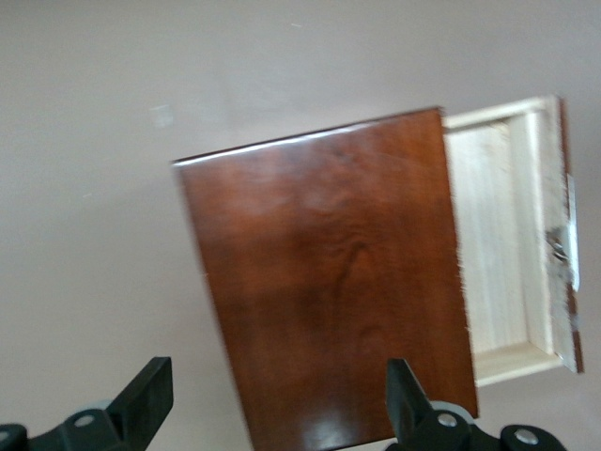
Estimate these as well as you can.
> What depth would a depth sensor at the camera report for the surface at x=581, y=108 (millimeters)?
554 millimeters
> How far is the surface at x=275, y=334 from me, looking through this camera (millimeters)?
374 millimeters
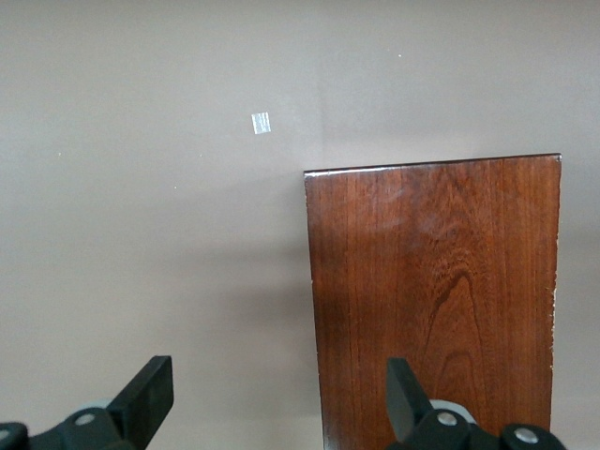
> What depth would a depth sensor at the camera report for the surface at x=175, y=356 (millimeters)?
609 millimeters
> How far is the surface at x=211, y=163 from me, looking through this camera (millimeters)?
560 millimeters
